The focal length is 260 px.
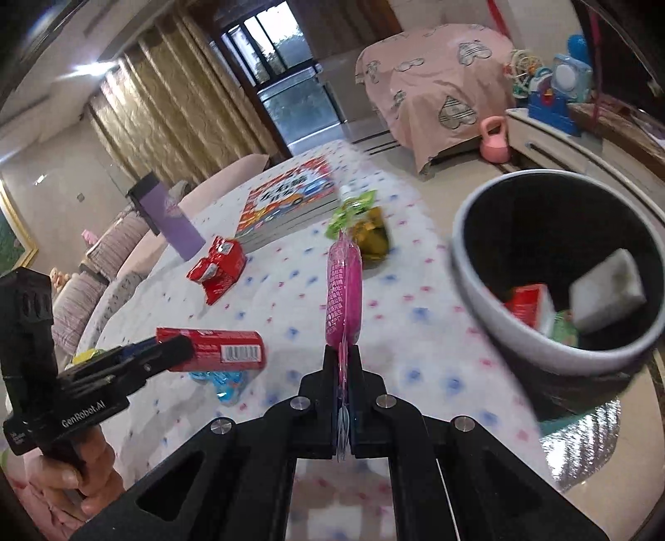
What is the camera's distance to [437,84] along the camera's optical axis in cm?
93.6

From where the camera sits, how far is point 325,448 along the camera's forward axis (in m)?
0.065

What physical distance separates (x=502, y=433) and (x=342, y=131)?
3409mm

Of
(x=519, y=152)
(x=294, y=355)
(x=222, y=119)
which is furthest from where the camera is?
(x=222, y=119)

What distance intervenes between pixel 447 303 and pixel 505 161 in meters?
1.376

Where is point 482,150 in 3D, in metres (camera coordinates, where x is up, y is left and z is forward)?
(0.739, -0.792, 1.094)

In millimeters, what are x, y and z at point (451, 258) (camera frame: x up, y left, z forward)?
(23, -97, 202)

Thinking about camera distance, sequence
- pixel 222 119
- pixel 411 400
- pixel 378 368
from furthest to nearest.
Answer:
1. pixel 222 119
2. pixel 378 368
3. pixel 411 400

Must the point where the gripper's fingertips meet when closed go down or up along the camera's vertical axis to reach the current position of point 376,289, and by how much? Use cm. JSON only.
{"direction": "up", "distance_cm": 3.3}

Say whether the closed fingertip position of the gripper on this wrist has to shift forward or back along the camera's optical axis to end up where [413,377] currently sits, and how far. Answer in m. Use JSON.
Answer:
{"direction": "forward", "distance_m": 0.022}

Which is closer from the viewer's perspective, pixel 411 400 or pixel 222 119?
pixel 411 400

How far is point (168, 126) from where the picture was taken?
64.70 inches

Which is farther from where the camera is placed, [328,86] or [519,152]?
[328,86]

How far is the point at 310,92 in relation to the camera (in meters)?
2.762

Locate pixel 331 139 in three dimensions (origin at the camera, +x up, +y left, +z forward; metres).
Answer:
(1.760, 0.077, 2.728)

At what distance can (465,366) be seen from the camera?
13.9cm

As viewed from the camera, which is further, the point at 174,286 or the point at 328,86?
the point at 328,86

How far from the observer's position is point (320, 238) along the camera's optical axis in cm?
30.4

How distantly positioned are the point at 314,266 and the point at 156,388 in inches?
10.17

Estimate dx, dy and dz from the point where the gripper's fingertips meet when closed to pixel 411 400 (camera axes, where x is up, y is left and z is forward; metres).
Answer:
(-0.034, -0.044, 0.013)

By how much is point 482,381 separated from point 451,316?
50mm

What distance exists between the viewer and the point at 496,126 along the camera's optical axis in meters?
0.960

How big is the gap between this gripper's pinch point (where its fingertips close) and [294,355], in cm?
8.7

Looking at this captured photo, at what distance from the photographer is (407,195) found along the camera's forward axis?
29.5 cm

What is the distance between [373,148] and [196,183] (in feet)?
5.609

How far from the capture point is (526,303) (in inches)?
7.49

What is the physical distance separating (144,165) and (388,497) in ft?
9.939
